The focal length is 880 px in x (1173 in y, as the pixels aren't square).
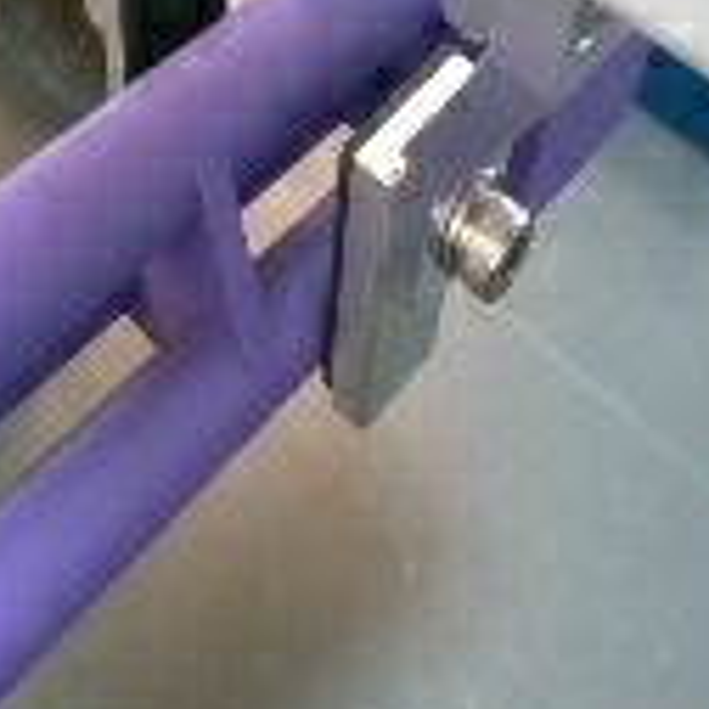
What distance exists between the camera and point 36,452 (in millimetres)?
238

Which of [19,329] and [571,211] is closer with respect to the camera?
[19,329]

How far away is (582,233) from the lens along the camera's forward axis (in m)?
0.310

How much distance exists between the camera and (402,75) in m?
0.136

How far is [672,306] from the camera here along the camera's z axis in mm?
300

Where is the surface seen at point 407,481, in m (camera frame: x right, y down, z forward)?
(0.014, 0.027, 0.252)

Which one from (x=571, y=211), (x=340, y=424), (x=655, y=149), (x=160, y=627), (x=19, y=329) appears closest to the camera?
(x=19, y=329)

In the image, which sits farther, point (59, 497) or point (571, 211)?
point (571, 211)

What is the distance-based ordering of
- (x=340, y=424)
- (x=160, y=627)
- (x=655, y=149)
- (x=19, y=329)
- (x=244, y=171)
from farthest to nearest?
(x=655, y=149) > (x=340, y=424) > (x=160, y=627) > (x=244, y=171) > (x=19, y=329)

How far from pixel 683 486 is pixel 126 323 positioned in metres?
0.167

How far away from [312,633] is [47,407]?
0.091m

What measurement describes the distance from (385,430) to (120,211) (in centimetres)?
16.6

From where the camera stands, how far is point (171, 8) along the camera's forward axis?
135mm

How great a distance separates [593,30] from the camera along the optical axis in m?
0.099

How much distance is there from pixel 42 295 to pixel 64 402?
0.531 ft

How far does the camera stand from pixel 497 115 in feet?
0.351

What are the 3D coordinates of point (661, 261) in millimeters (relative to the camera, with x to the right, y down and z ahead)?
(100, -22, 309)

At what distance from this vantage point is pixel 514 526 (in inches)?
9.89

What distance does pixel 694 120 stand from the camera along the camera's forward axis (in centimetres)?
33.6

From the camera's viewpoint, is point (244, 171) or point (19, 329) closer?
point (19, 329)

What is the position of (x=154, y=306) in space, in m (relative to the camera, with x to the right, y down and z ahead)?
(-0.028, -0.005, 0.122)

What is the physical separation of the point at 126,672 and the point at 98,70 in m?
0.169

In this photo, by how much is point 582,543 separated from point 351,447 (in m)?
0.066
